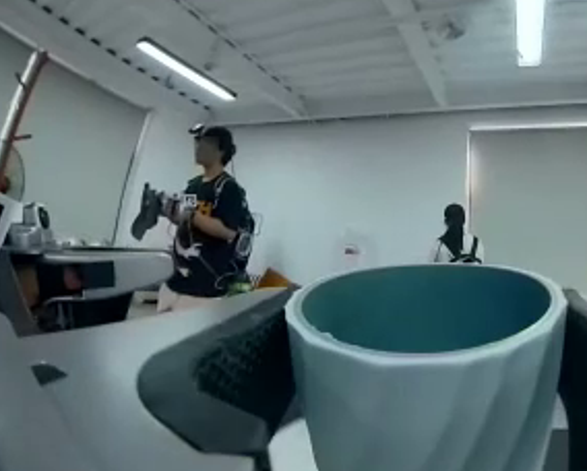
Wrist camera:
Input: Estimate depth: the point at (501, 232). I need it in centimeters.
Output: 316 centimeters.
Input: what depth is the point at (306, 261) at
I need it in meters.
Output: 4.61 meters.
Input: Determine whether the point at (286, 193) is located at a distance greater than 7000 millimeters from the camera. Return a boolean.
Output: False
